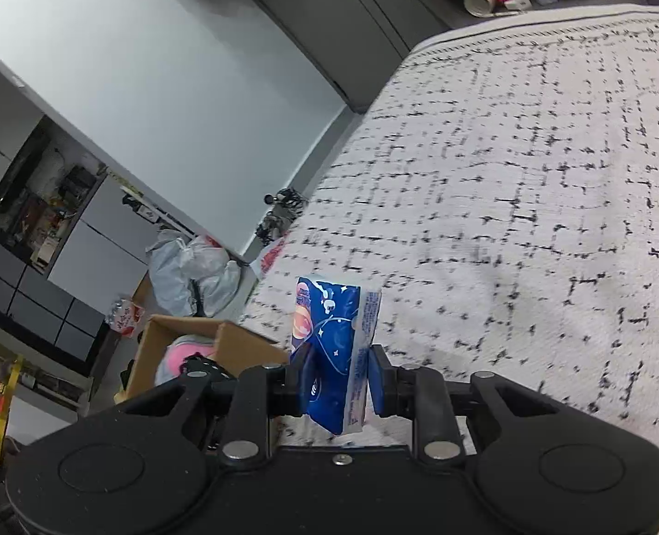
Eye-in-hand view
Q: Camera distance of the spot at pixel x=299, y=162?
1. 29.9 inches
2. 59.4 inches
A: 2.
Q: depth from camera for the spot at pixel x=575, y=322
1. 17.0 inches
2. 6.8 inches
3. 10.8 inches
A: 2.
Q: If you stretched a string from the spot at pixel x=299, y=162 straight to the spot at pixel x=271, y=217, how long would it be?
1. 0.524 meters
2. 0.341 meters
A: 2.
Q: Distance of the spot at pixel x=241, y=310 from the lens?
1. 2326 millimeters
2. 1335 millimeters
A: 2.
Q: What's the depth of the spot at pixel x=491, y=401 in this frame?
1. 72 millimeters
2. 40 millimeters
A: 1.
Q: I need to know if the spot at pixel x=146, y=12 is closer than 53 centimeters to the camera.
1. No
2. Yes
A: 1.
